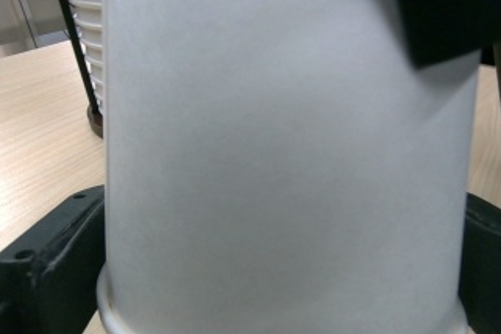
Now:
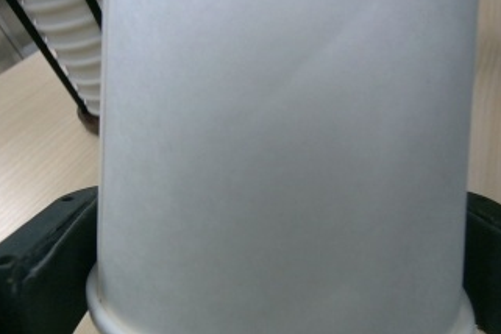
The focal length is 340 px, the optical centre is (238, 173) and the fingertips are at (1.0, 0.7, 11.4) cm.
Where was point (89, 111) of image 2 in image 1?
[100, 112]
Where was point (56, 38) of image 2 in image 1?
[91, 35]
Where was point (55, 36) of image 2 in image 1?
[89, 33]
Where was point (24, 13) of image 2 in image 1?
[68, 5]
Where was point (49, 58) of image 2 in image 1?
[77, 52]
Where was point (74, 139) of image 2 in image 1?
[75, 135]
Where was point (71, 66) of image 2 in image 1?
[95, 64]
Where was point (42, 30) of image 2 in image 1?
[80, 24]
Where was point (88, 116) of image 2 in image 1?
[97, 116]
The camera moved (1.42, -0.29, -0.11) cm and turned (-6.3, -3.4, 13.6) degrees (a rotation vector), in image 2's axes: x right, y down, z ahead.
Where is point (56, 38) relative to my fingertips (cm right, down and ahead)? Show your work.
In image 1: (91, 35)
Lens distortion: small
Corrected for the turn = (91, 35) rotated by (6.3, 3.4, -13.6) degrees = (75, 32)
Shift in x = 75 − 56 = 19 px
Pixels from centre = 75 − 238 = -163 px
Depth = (focal length × move right − pixels from centre × move ahead) / shift = (340 × 1.42 − (-163) × (-0.11)) / 19 = (482.8 − 17.93) / 19 = 464.87 / 19 = 24.5 cm
Right of the camera ≈ -13.3 cm
Down from the camera ≈ -9.9 cm
From the fingertips = (right, down, depth) − fingertips = (-13.3, -9.9, 24.5) − (1.0, 0.7, 11.4) = (-14.3, -10.6, 13.1) cm
Between the fingers? no
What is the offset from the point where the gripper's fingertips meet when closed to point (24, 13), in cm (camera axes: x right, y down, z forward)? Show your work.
In image 1: (68, 5)
Lens distortion: small
Corrected for the turn = (68, 5) rotated by (6.3, 3.4, -13.6) degrees = (44, 7)
Shift in x = 44 − 24 = 20 px
Pixels from centre = 44 − 238 = -194 px
Depth = (focal length × move right − pixels from centre × move ahead) / shift = (340 × 1.42 − (-194) × (-0.11)) / 20 = (482.8 − 21.34) / 20 = 461.46 / 20 = 23.1 cm
Right of the camera ≈ -14.8 cm
Down from the camera ≈ -11.0 cm
From the fingertips = (right, down, depth) − fingertips = (-14.8, -11.0, 23.1) − (1.0, 0.7, 11.4) = (-15.8, -11.7, 11.7) cm
Between the fingers? no
